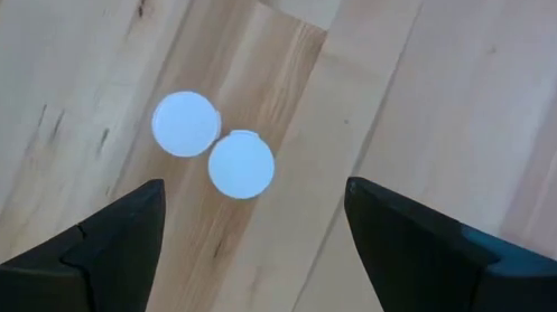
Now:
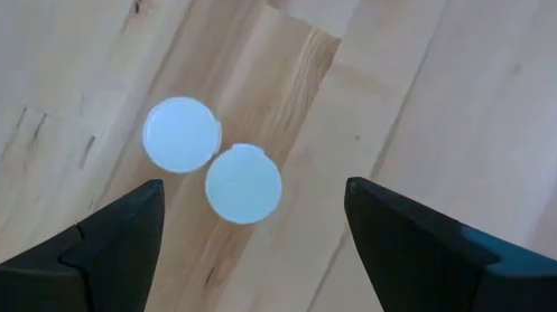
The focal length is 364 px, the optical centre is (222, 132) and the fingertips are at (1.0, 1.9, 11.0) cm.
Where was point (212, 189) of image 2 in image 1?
[214, 170]
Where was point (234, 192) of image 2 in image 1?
[234, 172]
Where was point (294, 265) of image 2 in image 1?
[293, 237]
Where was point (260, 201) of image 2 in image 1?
[257, 180]
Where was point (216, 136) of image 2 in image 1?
[216, 124]
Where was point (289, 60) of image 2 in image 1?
[281, 53]
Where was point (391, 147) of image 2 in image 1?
[378, 128]
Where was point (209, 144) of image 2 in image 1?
[210, 132]
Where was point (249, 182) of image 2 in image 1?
[246, 162]
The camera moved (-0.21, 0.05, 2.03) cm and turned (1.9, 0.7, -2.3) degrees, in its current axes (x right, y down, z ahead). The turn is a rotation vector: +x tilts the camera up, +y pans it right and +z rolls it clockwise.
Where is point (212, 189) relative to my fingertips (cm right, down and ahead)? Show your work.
Match in image 1: (214, 170)
Lens distortion: small
With the camera's turn undone = (214, 170) rotated by (-1.9, -0.7, 2.3) degrees = (208, 182)
Disparity in y = 182 - 189 = -7 px, too small to triangulate
Depth ≈ 12.5 cm
Right of the camera = (x - centre x) × depth / focal length = (212 - 222) × 12.5 / 364 = -0.3 cm
Down from the camera = (y - centre y) × depth / focal length = (189 - 132) × 12.5 / 364 = 2.0 cm
Offset = (right, down, depth) - fingertips = (-0.3, 2.0, 12.5) - (1.0, 1.9, 11.0) = (-1.3, 0.1, 1.5) cm
Between the fingers? maybe
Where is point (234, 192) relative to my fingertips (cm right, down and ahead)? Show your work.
Match in image 1: (234, 172)
Lens distortion: small
With the camera's turn undone = (234, 172) rotated by (-1.9, -0.7, 2.3) degrees = (228, 185)
Disparity in y = 185 - 192 = -7 px, too small to triangulate
Depth ≈ 12.5 cm
Right of the camera = (x - centre x) × depth / focal length = (234 - 222) × 12.5 / 364 = 0.4 cm
Down from the camera = (y - centre y) × depth / focal length = (192 - 132) × 12.5 / 364 = 2.1 cm
Offset = (right, down, depth) - fingertips = (0.4, 2.1, 12.5) - (1.0, 1.9, 11.0) = (-0.6, 0.2, 1.5) cm
Between the fingers? maybe
